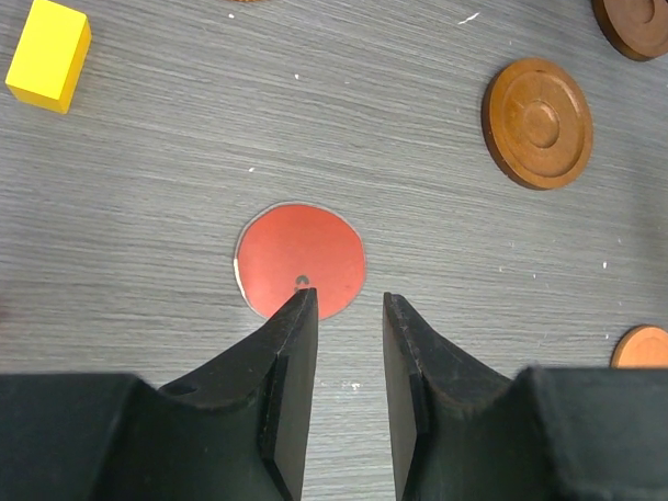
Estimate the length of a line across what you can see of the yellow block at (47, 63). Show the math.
True span ~ 5.5 cm
Endpoints: (33, 104), (68, 7)
Span in the image = sqrt((68 - 33)**2 + (104 - 7)**2) = 103 px
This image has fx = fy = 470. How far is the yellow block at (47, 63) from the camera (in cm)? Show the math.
Depth = focal length * true span / span in the image = 470 * 5.5 / 103 = 25.1 cm
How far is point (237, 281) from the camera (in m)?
0.295
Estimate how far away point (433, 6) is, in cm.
36.7
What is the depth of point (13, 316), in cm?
25.0
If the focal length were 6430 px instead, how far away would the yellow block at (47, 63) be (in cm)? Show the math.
Depth = focal length * true span / span in the image = 6430 * 5.5 / 103 = 343.3 cm
